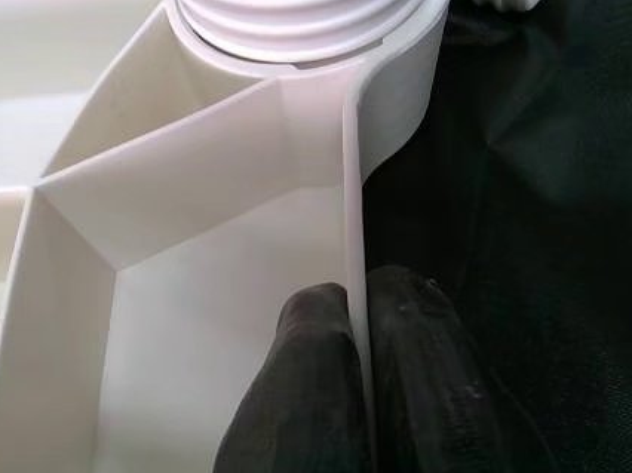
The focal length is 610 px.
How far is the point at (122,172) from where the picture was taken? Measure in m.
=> roughly 0.122 meters
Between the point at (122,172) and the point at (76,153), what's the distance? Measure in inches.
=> roughly 0.8 inches
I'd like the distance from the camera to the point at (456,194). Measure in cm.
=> roughly 13.6 centimeters
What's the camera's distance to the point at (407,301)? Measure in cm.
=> roughly 7.5 centimeters
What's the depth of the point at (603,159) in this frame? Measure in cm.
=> roughly 13.5 centimeters
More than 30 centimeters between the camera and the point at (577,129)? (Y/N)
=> N
